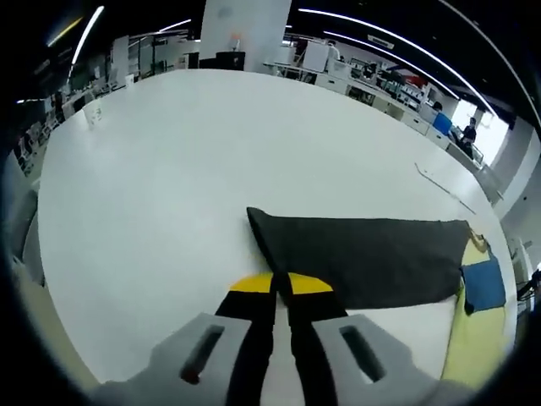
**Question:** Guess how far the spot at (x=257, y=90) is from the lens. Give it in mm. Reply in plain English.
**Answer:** Along the camera's viewing axis, the spot at (x=257, y=90) is 566 mm out.

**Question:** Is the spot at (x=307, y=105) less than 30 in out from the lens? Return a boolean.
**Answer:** true

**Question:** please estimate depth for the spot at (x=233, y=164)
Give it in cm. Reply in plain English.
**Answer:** In camera coordinates, the spot at (x=233, y=164) has a depth of 24.1 cm.

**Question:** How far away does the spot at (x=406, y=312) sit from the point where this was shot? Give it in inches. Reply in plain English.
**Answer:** The estimated depth of the spot at (x=406, y=312) from the camera is 4.9 in.

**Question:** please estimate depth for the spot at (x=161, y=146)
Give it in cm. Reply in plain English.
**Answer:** Seen from the camera, the spot at (x=161, y=146) lies at a depth of 25.1 cm.

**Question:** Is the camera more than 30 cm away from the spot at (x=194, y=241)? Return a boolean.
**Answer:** false

